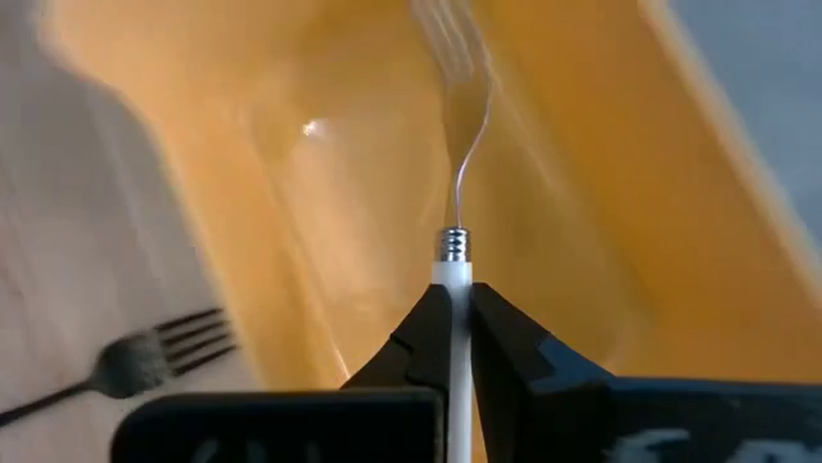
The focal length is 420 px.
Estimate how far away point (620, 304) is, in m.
0.15
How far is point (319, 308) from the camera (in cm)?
16.7
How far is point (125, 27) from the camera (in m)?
0.19
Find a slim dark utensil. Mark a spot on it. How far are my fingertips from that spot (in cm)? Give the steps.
Where the fingertips would meet: at (458, 303), depth ≈ 10.9 cm
Slim dark utensil: at (161, 353), depth ≈ 17.2 cm
Ahead = object depth - fingertip depth = 17.2 - 10.9 = 6.3 cm
Right of the fingertips ≈ -11.8 cm
Down from the fingertips ≈ 3.2 cm
Distance = sqrt(ahead^2 + right^2 + down^2) = sqrt(6.3^2 + (-11.8)^2 + 3.2^2) = 13.8 cm
